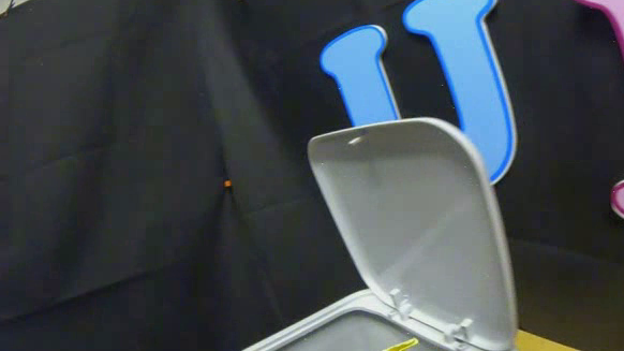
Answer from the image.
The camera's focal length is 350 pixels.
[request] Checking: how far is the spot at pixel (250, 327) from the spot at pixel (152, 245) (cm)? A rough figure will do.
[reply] About 44cm.
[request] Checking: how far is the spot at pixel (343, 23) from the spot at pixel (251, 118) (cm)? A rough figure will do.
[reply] About 41cm.
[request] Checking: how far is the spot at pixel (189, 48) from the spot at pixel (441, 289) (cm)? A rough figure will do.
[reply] About 89cm.
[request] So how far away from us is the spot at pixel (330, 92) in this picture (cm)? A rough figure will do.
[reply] About 69cm.
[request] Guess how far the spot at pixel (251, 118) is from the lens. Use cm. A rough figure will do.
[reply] About 90cm.
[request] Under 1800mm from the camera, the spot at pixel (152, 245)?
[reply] Yes.
